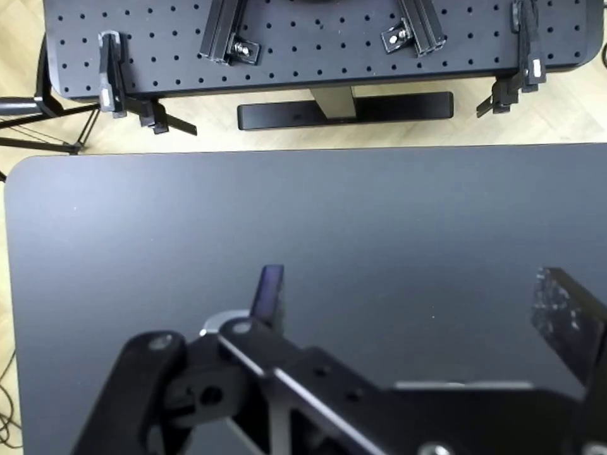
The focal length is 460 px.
- Let me know the depth of pixel [203, 378]. A rough figure will do.
- 113 mm
- Locate the perforated bench and estimate the distance from the camera (mm).
- [323, 50], 572 mm
- What is the depth value of pixel [76, 115]? A rough figure will do.
- 1572 mm
